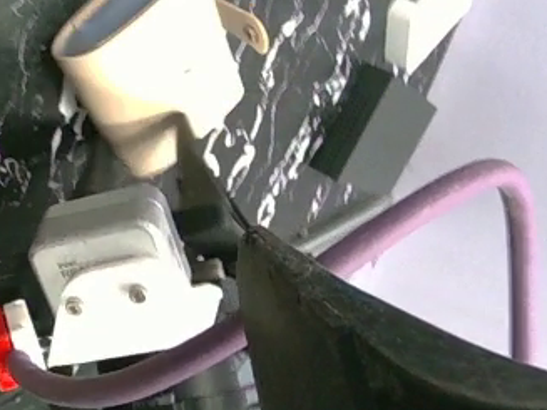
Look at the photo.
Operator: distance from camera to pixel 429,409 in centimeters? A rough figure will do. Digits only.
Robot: 7
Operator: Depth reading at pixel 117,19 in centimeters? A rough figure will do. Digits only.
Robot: 33
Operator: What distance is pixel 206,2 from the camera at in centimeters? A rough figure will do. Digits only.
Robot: 34
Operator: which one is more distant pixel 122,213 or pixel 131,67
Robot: pixel 131,67
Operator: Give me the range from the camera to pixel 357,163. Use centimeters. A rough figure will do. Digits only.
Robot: 65
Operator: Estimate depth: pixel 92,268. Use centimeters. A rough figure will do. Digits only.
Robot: 20
